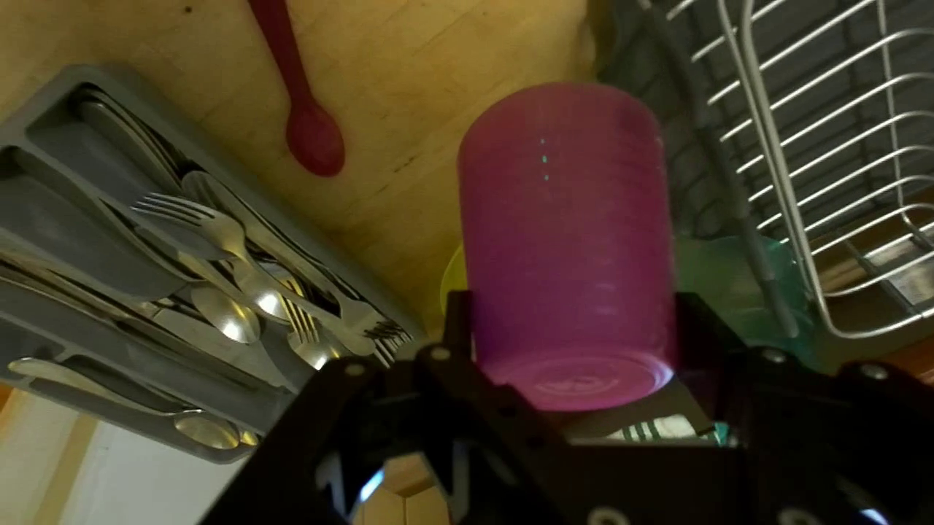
Is a rightward sweep from the image centre the one that risks meeting the grey cutlery tray at x=218, y=165? Format: JSON
=> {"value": "no"}
Were the drying rack at x=774, y=138 exchanged with an item placed at the very middle of the picture, in which direction, right or left, would the drying rack at x=774, y=138 be carried? Format: JSON
=> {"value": "left"}
